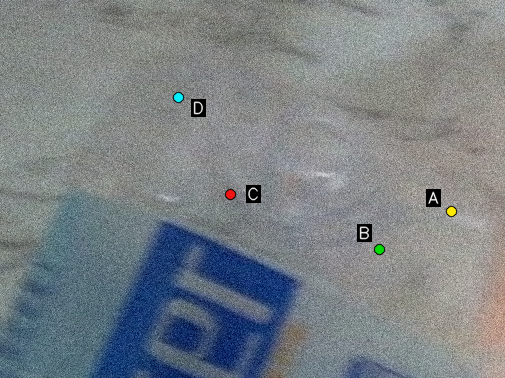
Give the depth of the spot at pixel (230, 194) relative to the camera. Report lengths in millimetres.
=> 137
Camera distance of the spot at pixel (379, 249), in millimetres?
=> 144
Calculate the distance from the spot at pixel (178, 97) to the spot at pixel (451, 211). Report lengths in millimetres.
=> 58
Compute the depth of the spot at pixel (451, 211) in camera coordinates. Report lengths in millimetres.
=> 149
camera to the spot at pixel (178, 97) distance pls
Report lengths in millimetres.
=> 136
